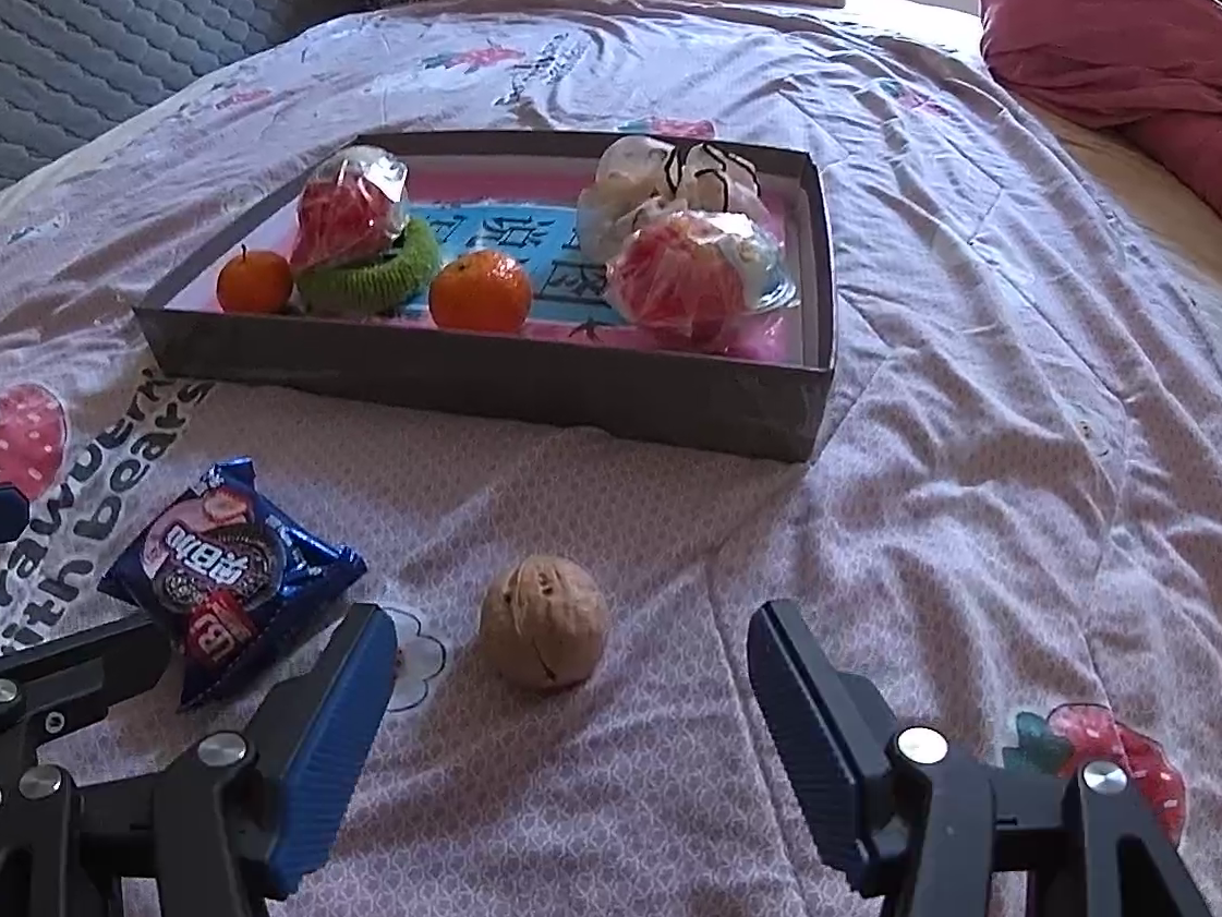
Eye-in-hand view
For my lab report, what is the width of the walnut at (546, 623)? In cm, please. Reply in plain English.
The width across the walnut at (546, 623) works out to 3.1 cm.
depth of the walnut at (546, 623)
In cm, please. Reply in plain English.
From where the picture was taken, the walnut at (546, 623) is about 15.4 cm away.
